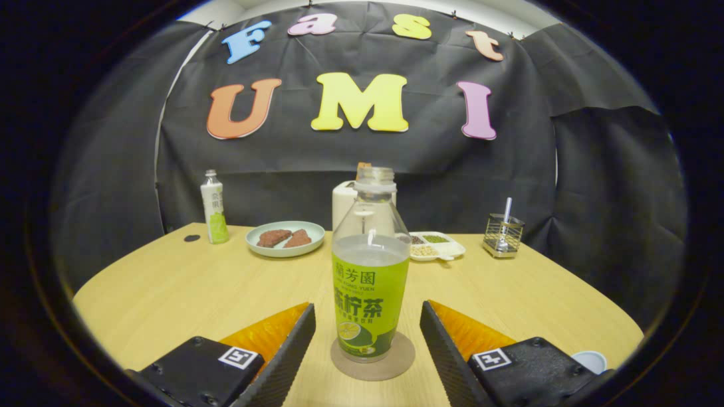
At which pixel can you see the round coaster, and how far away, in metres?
[373, 367], 0.151 metres

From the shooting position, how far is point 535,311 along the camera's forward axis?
20.5cm

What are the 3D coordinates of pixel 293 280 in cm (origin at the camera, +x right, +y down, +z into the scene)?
(-12.1, 15.0, 33.6)

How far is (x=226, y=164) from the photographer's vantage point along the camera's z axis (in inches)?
26.07

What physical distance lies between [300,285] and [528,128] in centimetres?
110.9

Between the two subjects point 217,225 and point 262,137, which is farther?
point 262,137

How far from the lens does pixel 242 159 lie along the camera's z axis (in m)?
0.67

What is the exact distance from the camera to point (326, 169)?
2.312 ft

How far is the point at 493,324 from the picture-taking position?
0.664 feet

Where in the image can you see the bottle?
(370, 271)

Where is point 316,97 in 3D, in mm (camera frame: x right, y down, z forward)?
(-173, -453, 689)

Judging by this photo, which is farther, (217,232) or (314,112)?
(314,112)

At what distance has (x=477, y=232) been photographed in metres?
0.76

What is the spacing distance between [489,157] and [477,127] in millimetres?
150

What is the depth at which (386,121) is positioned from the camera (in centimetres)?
70.8

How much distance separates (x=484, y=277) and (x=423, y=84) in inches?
31.24

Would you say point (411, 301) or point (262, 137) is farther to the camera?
point (262, 137)

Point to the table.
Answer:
(195, 291)

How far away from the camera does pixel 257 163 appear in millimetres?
683

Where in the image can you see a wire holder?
(502, 235)

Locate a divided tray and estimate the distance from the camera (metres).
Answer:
(436, 246), 0.477 metres

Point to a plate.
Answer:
[286,238]

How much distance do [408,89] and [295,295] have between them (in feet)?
2.73
